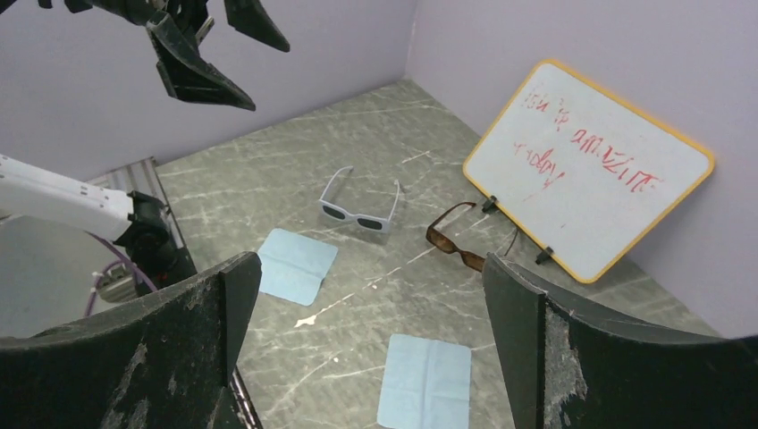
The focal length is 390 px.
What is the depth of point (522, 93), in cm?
77.0
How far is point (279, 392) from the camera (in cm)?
57.6
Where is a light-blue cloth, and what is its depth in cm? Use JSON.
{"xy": [427, 366], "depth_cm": 60.8}
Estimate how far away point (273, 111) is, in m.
0.96
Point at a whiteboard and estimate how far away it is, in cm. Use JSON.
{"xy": [585, 167], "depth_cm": 68.7}
